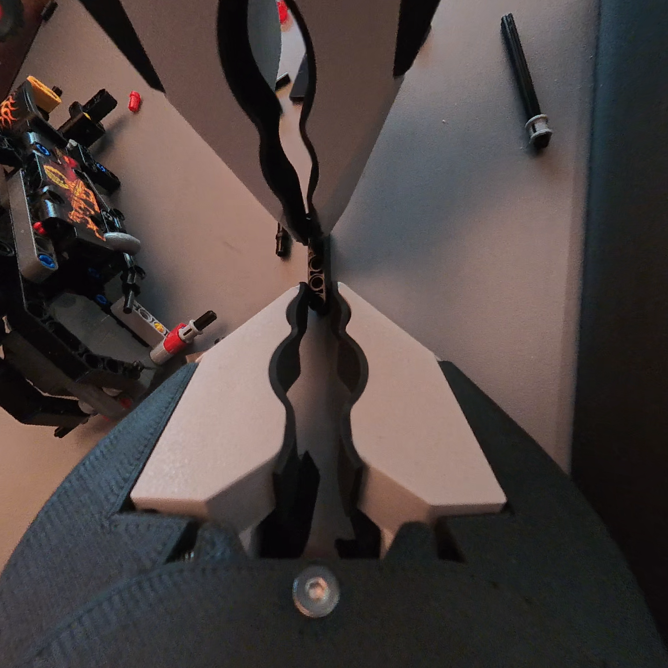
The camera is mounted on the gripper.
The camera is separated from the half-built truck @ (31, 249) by 0.120 m.
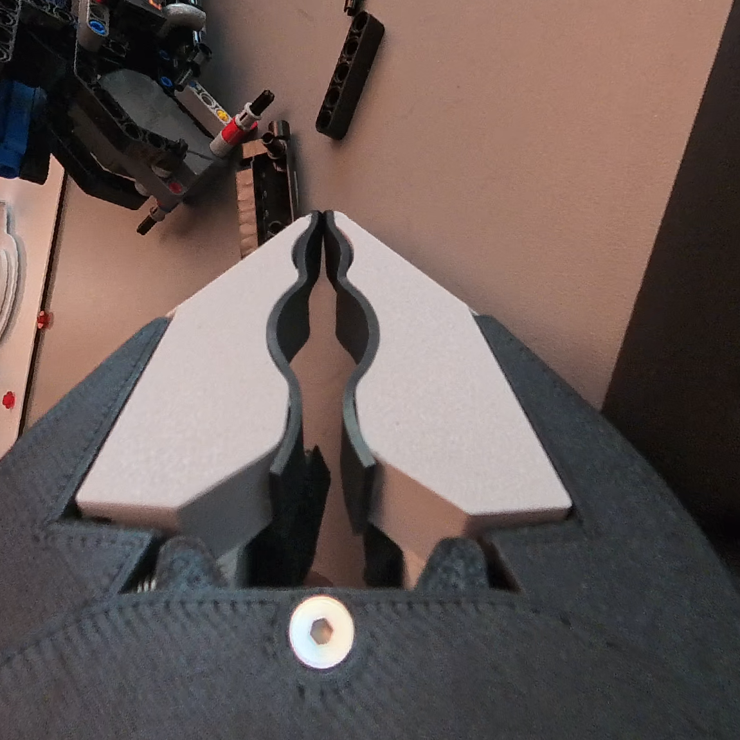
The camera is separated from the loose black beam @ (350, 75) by 0.146 m.
